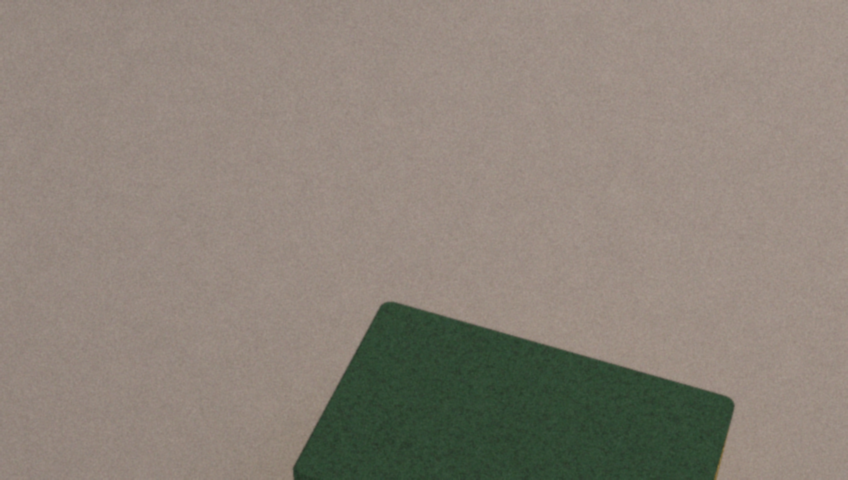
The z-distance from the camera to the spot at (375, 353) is 14.8 inches.
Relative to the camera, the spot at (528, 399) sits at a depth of 14.4 inches.
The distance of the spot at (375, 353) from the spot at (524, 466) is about 2.0 inches.
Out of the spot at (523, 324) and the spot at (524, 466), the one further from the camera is the spot at (523, 324).
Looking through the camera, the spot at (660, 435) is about 14.1 inches away.
